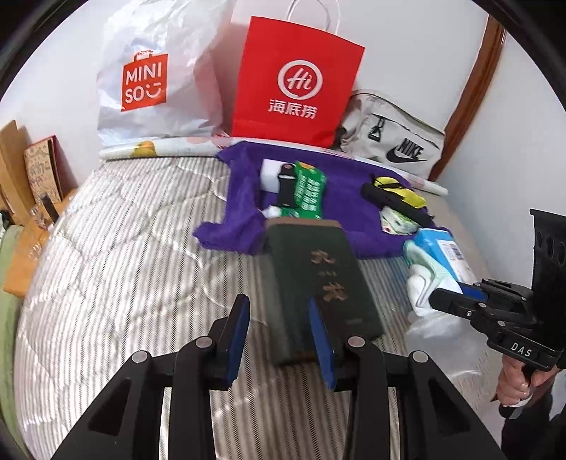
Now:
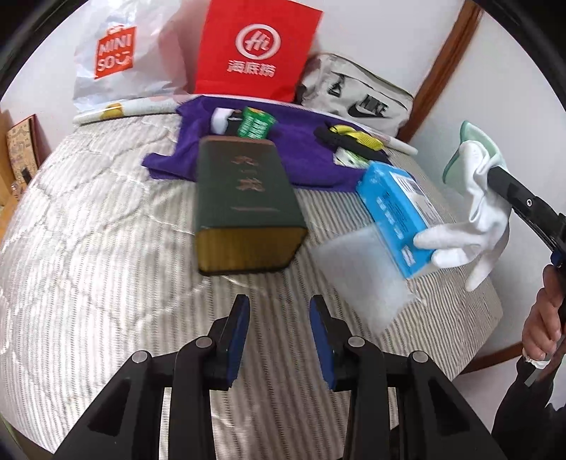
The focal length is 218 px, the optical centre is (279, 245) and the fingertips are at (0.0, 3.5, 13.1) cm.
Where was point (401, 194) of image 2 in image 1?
[447, 266]
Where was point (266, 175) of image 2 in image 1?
[345, 277]
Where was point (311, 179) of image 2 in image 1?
[366, 251]
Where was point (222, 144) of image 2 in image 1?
[293, 230]
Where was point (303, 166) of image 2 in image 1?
[362, 241]
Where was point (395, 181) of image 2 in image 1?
[441, 250]
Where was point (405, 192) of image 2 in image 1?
[449, 261]
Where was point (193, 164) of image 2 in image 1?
[254, 241]
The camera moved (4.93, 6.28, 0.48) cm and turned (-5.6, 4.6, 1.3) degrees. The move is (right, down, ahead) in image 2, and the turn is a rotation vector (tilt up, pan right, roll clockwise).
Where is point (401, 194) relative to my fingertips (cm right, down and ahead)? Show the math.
In image 1: (447, 266)
Lens distortion: too large to triangulate
Estimated depth ≈ 23.5 cm
Right of the camera ≈ 15.1 cm
Down from the camera ≈ -6.3 cm
Offset = (right, down, depth) − fingertips = (15.1, -6.3, 23.5) − (0.0, 3.5, 13.1) = (15.1, -9.8, 10.4) cm
Would the fingertips close on that exact spot? no
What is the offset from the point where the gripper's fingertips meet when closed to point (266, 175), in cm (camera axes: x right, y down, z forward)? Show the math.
In image 1: (345, 277)
Lens distortion: small
With the camera's turn undone = (345, 277) rotated by (5.6, -4.6, -1.3) degrees = (326, 254)
Shift in y = 254 − 175 = 79 px
Pixels from centre = 254 − 245 = 9 px
Depth = (focal length × move down − pixels from centre × move ahead) / shift = (218 × 6.28 − 9 × 0.48) / 79 = (1369.04 − 4.32) / 79 = 1364.72 / 79 = 17.3 cm
Right of the camera ≈ -1.1 cm
Down from the camera ≈ -5.8 cm
Offset = (right, down, depth) − fingertips = (-1.1, -5.8, 17.3) − (0.0, 3.5, 13.1) = (-1.1, -9.3, 4.2) cm
Would the fingertips close on that exact spot? no
